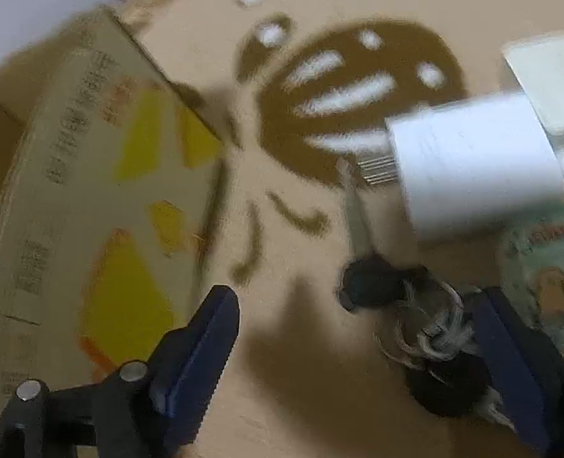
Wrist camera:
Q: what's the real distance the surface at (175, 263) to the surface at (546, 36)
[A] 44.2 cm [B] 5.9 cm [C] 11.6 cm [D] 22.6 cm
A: D
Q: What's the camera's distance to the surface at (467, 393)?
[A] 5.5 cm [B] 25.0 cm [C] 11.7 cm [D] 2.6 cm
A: C
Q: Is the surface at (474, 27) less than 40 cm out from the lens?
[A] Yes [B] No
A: A
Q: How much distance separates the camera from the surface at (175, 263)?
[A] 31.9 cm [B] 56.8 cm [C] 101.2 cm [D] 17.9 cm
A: D
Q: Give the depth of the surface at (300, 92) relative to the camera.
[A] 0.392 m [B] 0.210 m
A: B
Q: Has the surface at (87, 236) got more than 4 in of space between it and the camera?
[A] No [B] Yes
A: B
